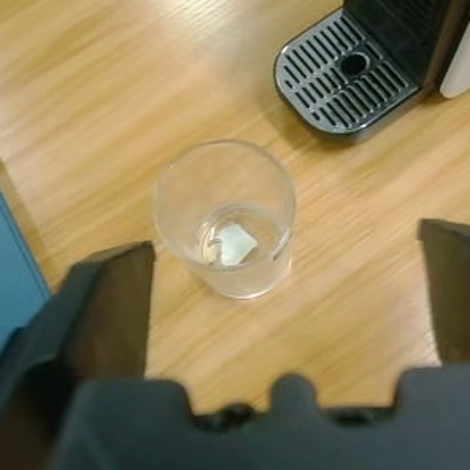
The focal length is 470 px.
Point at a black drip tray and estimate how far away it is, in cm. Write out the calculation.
Position in the image: (337, 75)
Edges: (298, 35), (378, 122)
Size in pixels = sqrt((378 - 298)^2 + (122 - 35)^2) = 118 px
Physical size ≈ 8.3 cm
Depth = focal length * physical size / size in pixels = 470 * 8.3 / 118 = 33.1 cm
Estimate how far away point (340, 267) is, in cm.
30.9
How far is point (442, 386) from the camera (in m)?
0.06
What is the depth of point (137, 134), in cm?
33.6
